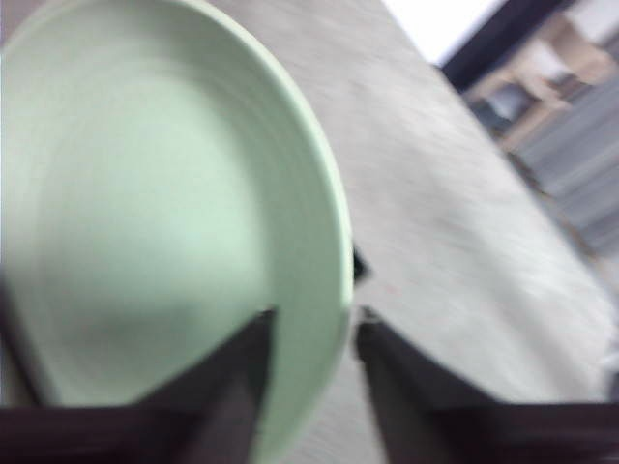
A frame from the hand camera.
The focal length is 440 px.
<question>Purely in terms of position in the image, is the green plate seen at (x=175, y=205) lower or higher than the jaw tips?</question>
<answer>Higher.</answer>
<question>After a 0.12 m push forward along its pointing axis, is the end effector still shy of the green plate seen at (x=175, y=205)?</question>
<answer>Nope.</answer>
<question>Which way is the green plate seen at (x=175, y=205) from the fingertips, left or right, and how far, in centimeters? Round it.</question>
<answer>Left by 6 cm.</answer>
